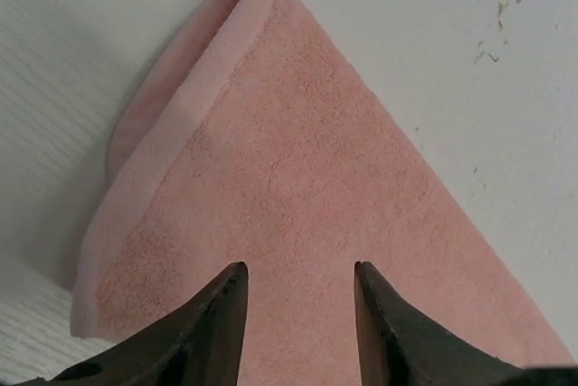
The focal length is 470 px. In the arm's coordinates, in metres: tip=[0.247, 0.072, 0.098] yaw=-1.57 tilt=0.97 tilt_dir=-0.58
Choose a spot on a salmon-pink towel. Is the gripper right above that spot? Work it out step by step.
Salmon-pink towel: at (254, 153)
Going straight down, the gripper lands at: (187, 228)
Error right in the image ~ 0.037 m
Error up in the image ~ 0.035 m
Image right, in the arm's axes = (cos(yaw), sin(yaw)) = (cos(-1.57), sin(-1.57)) = (0.001, -1.000)
Image up, in the arm's axes = (-sin(yaw), cos(yaw)) = (1.000, 0.001)
Move = error right * image right + error up * image up = 0.037 * (0.001, -1.000) + 0.035 * (1.000, 0.001) = (0.035, -0.037) m
New position = tip + move = (0.247, 0.072) + (0.035, -0.037) = (0.282, 0.035) m
Distance to move = sqrt(0.035**2 + (-0.037)**2) = 0.051 m
Lined up (within 0.02 m)? 0.051 >= 0.02, so no
